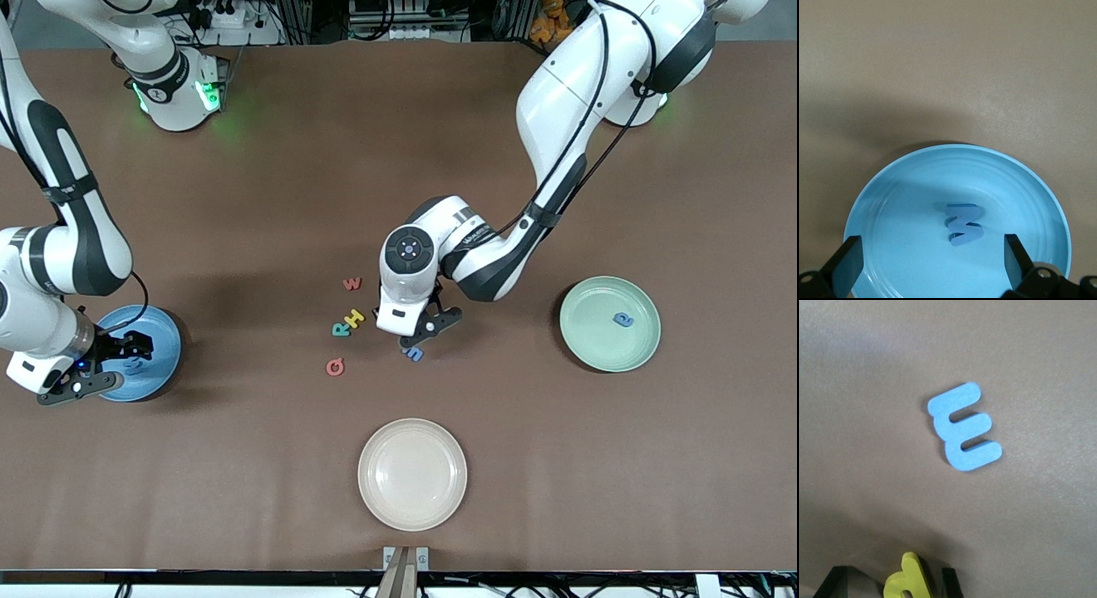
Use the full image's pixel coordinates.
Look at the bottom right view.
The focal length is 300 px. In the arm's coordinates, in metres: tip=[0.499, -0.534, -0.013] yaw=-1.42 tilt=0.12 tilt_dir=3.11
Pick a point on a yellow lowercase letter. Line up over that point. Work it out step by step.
Yellow lowercase letter: pixel (909, 587)
Spot straight below the gripper: (893, 591)
Offset right in the picture ~ 0.011 m
Offset up in the picture ~ 0.011 m
Picture right, in the arm's axes = (cos(yaw), sin(yaw)) = (cos(-1.42), sin(-1.42)) = (0.150, -0.989)
Picture up, in the arm's axes = (-sin(yaw), cos(yaw)) = (0.989, 0.150)
Move = offset right * picture right + offset up * picture up = 0.011 * (0.150, -0.989) + 0.011 * (0.989, 0.150) = (0.013, -0.009) m
Target = tip + move = (0.499, -0.534) + (0.013, -0.009) = (0.512, -0.543) m
Distance to move = sqrt(0.013**2 + (-0.009)**2) = 0.016 m
Already lined up (within 0.02 m)? 0.016 < 0.02, so yes
